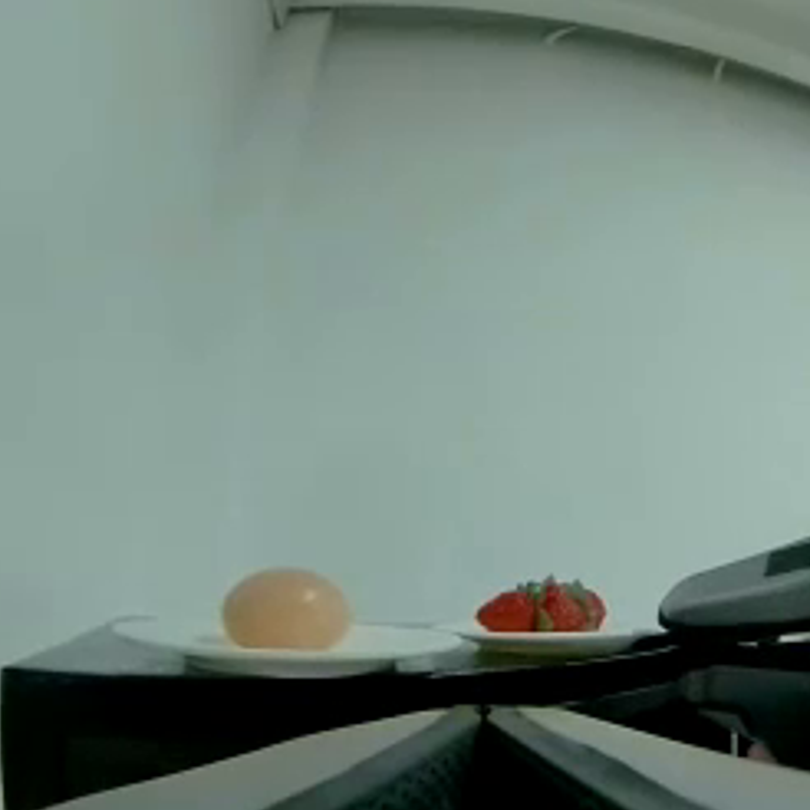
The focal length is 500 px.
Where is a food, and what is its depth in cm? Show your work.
Location: (288, 604)
Edges: (225, 610), (350, 610)
Span in pixels = 350 − 225 = 125 px
True span ≈ 5.4 cm
Distance from the camera = focal length × true span / span in pixels = 500 × 5.4 / 125 = 21.6 cm
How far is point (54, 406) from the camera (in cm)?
55.9
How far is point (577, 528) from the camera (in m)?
1.001
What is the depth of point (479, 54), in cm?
125.5
